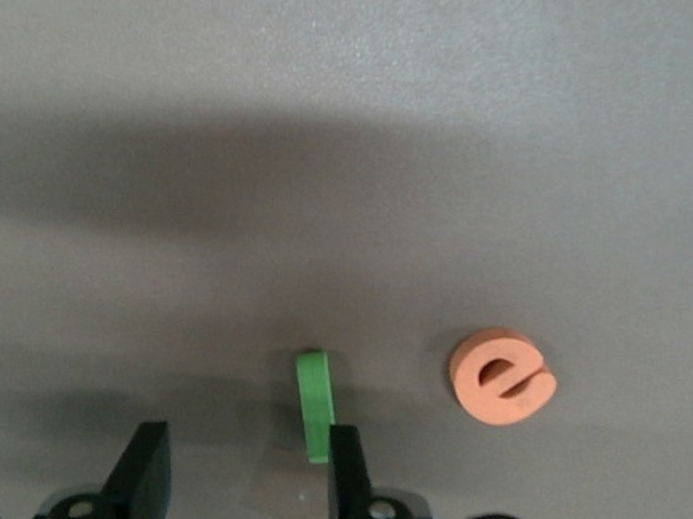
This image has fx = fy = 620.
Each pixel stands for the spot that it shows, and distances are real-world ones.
Point column 425, row 322 and point column 182, row 222: distance?
7.3 cm
camera to point column 295, row 318 distance pls
17.5 cm
how far away is point column 425, row 322 from the camera in this shot
17.7 cm
what's the real distance point column 362, row 187 to point column 383, row 212
0.9 cm
Can you tell if point column 383, row 212 is more than 6.8 cm away from the camera? True or false?
True
If you stretched a string from point column 295, row 318 straight to point column 497, row 394, how long would it be?
5.9 cm
what depth is point column 497, row 394 at
17.5 cm
what is distance of point column 362, row 187 to the camera
16.7 cm
